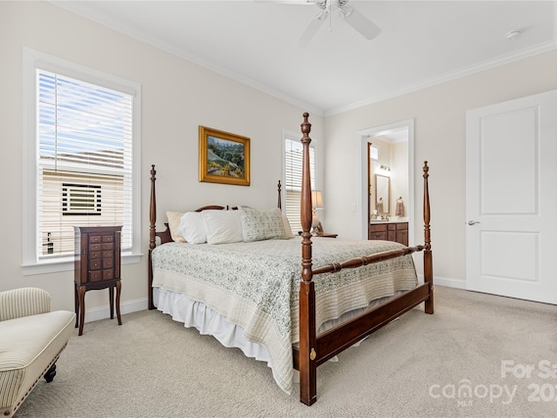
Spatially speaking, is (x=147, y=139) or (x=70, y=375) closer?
(x=70, y=375)

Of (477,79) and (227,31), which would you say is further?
(477,79)

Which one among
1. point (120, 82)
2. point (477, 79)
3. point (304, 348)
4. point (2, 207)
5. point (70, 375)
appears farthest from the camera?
point (477, 79)

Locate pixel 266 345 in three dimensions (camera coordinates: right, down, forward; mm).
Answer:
(-68, 811, 1850)

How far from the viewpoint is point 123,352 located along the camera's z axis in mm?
2272

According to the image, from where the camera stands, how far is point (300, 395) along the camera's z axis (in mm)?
1679

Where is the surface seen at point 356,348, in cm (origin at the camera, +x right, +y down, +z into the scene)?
(58, 103, 228)

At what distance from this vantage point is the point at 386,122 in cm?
469

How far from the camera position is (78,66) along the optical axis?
2.88m

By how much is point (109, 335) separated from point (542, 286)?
433 centimetres

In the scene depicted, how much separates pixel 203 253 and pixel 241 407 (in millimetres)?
1273

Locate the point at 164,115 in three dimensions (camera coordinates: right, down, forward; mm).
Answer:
(-1244, -1035, 3451)

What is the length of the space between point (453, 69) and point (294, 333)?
3929 millimetres

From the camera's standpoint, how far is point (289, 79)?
4278mm

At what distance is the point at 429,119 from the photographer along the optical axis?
4.23 m

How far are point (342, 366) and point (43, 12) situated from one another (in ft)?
12.1

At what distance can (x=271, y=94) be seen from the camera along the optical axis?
4.59 metres

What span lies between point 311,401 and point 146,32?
142 inches

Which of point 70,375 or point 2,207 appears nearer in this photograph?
point 70,375

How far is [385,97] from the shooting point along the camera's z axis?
15.4ft

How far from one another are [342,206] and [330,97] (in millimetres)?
1784

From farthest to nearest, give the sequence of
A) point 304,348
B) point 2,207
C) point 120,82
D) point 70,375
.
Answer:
point 120,82
point 2,207
point 70,375
point 304,348

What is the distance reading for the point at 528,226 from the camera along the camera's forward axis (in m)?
3.36
